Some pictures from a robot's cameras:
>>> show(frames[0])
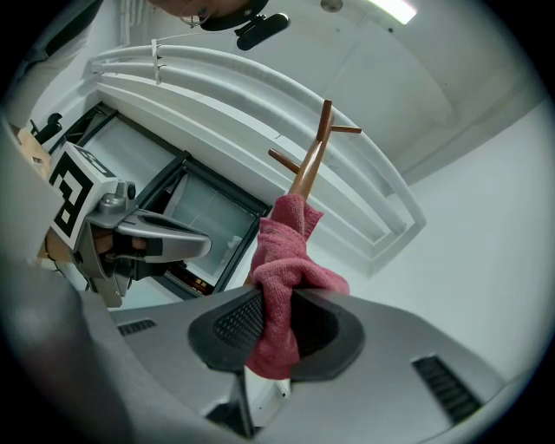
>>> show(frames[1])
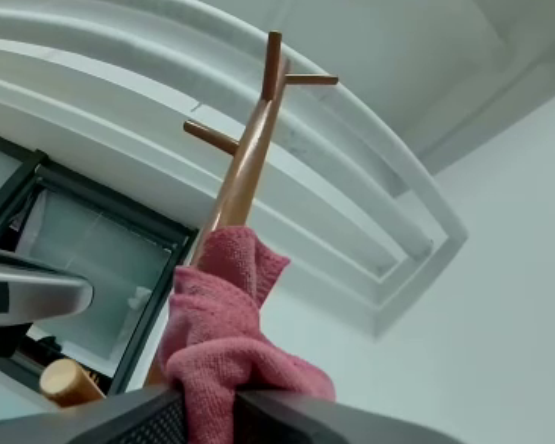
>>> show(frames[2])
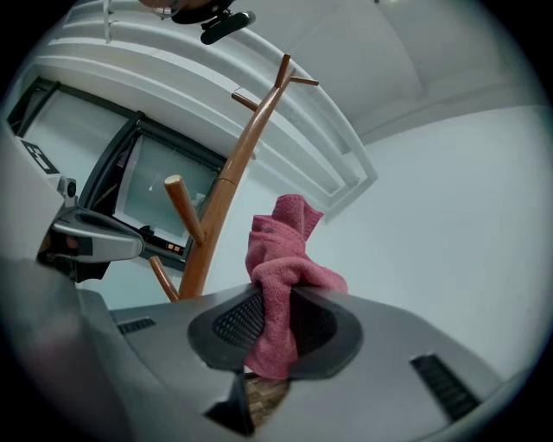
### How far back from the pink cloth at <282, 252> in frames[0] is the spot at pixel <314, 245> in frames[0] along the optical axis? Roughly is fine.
Approximately 31 inches.

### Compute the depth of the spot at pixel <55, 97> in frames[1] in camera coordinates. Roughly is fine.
Approximately 27 inches.

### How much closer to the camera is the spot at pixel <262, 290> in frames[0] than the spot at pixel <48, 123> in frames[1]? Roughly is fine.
22 inches.

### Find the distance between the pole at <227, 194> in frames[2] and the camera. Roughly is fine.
Approximately 6 inches.

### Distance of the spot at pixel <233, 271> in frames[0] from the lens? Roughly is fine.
Approximately 31 inches.

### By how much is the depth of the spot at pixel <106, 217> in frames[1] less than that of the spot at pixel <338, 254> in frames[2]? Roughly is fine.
6 inches.

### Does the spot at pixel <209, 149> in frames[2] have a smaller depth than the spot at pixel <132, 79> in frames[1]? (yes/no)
No.

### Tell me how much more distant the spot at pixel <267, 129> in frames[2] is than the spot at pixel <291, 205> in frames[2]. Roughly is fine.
Approximately 30 inches.

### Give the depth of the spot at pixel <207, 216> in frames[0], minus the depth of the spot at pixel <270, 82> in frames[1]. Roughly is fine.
31 inches.

